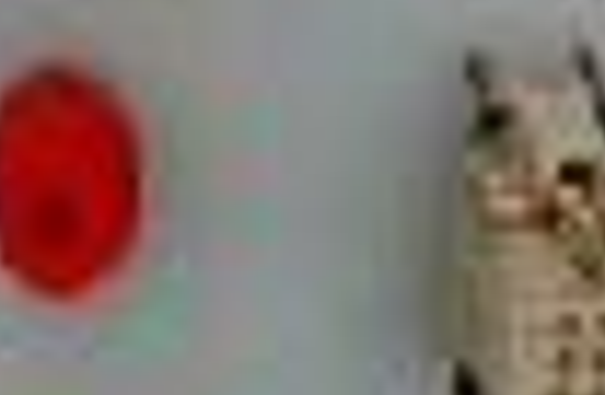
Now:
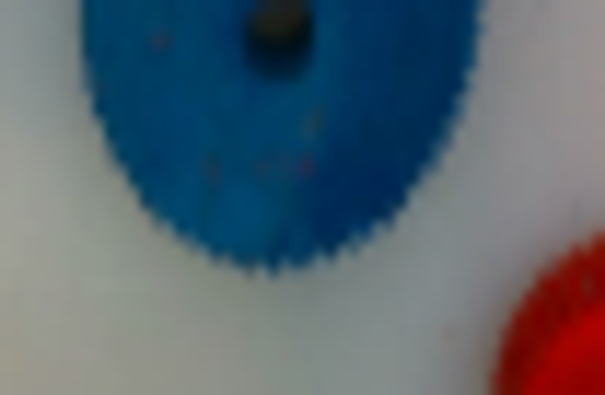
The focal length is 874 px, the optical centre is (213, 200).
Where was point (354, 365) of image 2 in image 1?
out of view
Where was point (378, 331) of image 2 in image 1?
out of view
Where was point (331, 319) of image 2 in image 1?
out of view
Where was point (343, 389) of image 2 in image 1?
out of view
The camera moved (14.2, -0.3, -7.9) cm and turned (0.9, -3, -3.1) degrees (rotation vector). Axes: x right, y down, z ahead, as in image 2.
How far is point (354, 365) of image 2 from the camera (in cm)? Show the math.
In image 1: out of view, so can't triangulate
Depth ≈ 34.9 cm
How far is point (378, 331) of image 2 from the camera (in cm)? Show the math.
In image 1: out of view, so can't triangulate
Depth ≈ 34.7 cm
